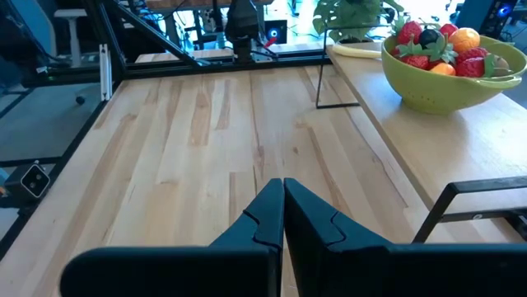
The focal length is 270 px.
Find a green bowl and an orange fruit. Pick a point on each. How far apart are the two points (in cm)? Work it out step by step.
Green bowl: at (434, 93), depth ≈ 28.8 cm
Orange fruit: at (464, 38), depth ≈ 29.0 cm
Difference in the image plane ≈ 7.0 cm
Depth difference = 29.0 − 28.8 = 0.2 cm
Straight-line distance = √(difference in the image plane² + depth difference²) = √(7.0² + 0.2²) = 7.0 cm
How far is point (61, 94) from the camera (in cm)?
77.1
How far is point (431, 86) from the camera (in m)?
0.28
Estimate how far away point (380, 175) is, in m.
0.46
